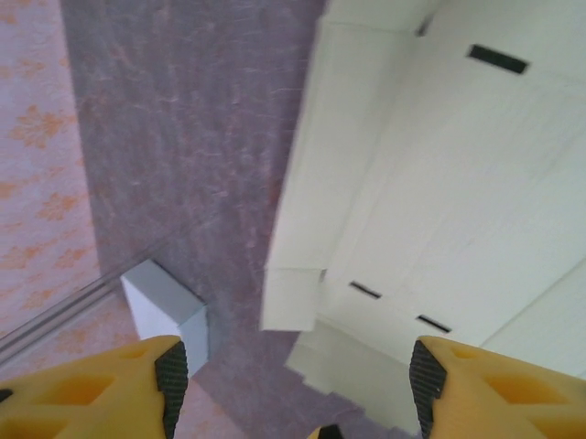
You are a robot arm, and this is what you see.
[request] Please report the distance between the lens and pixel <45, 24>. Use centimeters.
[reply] 31.2 centimetres
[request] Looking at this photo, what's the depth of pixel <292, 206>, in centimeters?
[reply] 19.2 centimetres
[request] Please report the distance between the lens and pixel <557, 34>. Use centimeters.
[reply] 12.3 centimetres
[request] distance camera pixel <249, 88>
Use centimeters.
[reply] 22.0 centimetres
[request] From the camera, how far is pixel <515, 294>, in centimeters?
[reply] 18.0 centimetres
